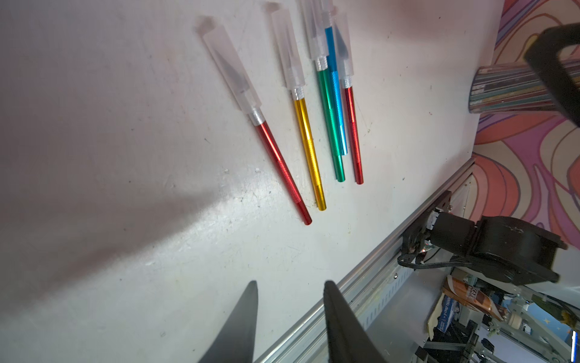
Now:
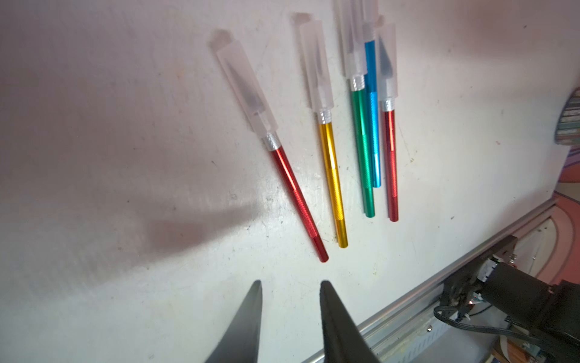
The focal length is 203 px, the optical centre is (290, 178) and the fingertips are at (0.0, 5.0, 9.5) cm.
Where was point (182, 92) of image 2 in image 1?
[173, 74]
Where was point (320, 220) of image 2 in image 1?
[301, 188]
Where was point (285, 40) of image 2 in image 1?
[259, 26]
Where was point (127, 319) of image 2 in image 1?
[137, 300]
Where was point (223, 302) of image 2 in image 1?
[225, 273]
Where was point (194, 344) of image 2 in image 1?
[202, 315]
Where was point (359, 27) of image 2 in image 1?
[319, 15]
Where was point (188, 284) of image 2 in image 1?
[192, 258]
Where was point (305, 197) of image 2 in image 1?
[288, 167]
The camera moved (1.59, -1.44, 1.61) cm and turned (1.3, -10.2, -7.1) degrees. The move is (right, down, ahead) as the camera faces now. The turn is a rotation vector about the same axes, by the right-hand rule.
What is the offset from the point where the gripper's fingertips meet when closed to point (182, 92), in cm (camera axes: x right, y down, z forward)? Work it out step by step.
In image 1: (173, 74)
Lens distortion: small
Without the rotation = (173, 74) rotated by (-1.3, 10.2, 7.1) degrees = (230, 77)
Shift in x = 230 - 182 = 48 px
Pixels from centre = 230 - 290 = -60 px
Depth = (focal length * move right - pixels from centre * move ahead) / shift = (203 * 1.59 - (-60) * 1.61) / 48 = (322.77 - (-96.6)) / 48 = 419.37 / 48 = 8.7 cm
Right of the camera ~ -4.7 cm
Down from the camera ~ -3.5 cm
From the fingertips = (right, down, depth) - fingertips = (-4.7, -3.5, 8.7) - (0.0, 5.0, 9.5) = (-4.7, -8.5, -0.8) cm
Between the fingers? no
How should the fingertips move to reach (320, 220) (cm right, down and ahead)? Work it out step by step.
In image 1: (301, 188)
Lens distortion: small
Without the rotation = (301, 188) rotated by (-1.3, 10.2, 7.1) degrees = (336, 197)
Shift in y = 197 - 220 = -23 px
Pixels from centre = 197 - 178 = 19 px
Depth = (focal length * move down - pixels from centre * move ahead) / shift = (203 * (-1.44) - 19 * 1.61) / (-23) = (-292.32 - 30.59) / (-23) = -322.91 / (-23) = 14.0 cm
Right of the camera ~ 2.1 cm
Down from the camera ~ 2.7 cm
From the fingertips = (right, down, depth) - fingertips = (2.1, 2.7, 14.0) - (0.0, 5.0, 9.5) = (2.1, -2.3, 4.5) cm
Between the fingers? no
